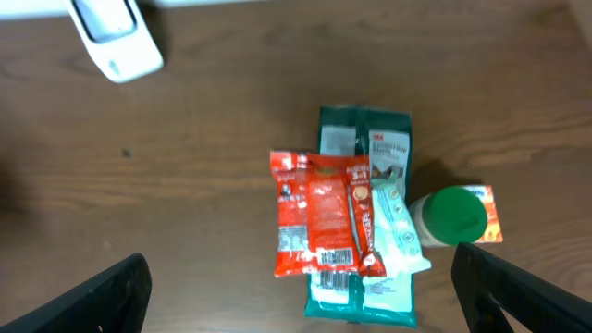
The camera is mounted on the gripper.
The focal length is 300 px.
lateral correction for the dark green packet @ [361, 129] (centimetres; count right as positive): 9.8
axial distance tip to the dark green packet @ [361, 129] (centimetres): 35.6
